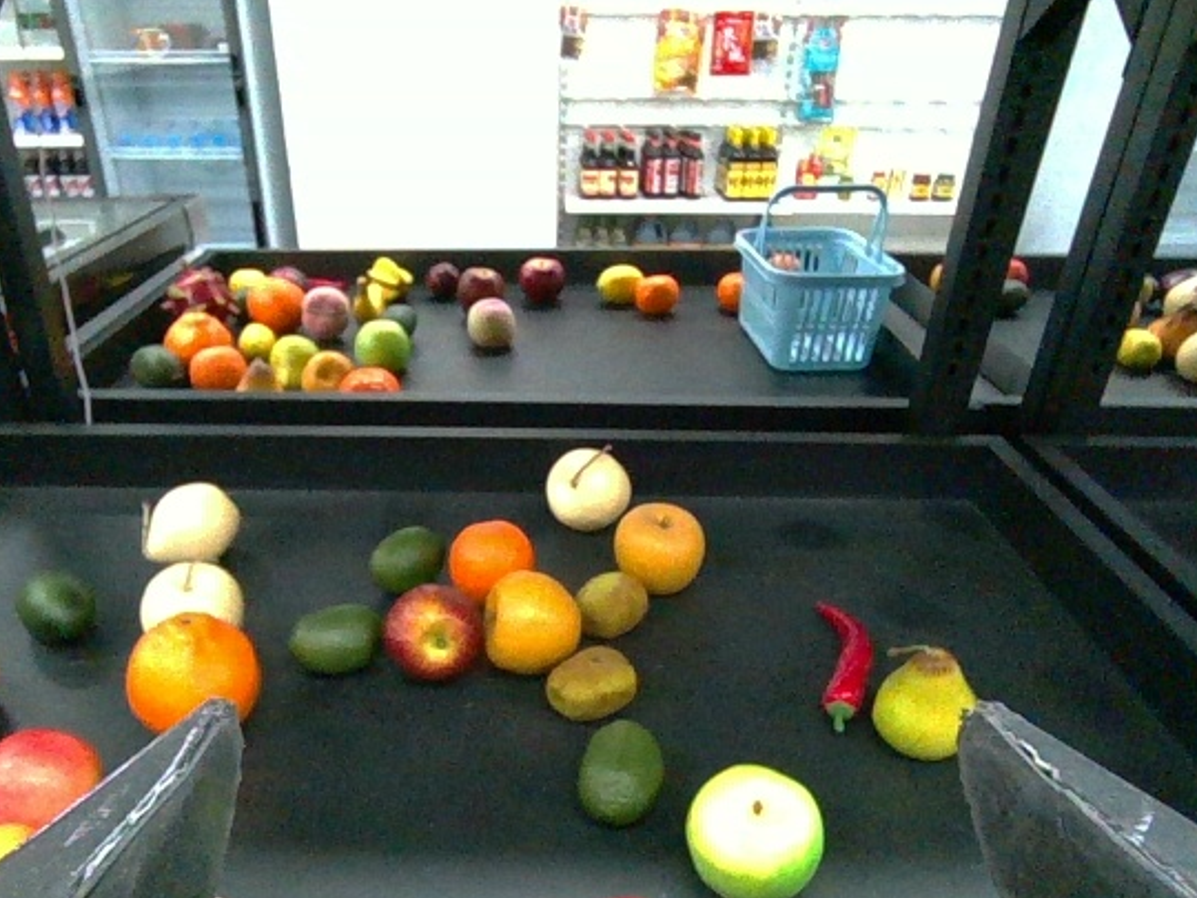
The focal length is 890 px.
### Looking at the picture, what's the actual width of the green-yellow apple, in meters? Just the number.
0.081

### Distance of the lemon from the lens, in meters? Just the number.
0.630

### Of the green-yellow apple and the red chili, which one is farther from the camera?
red chili

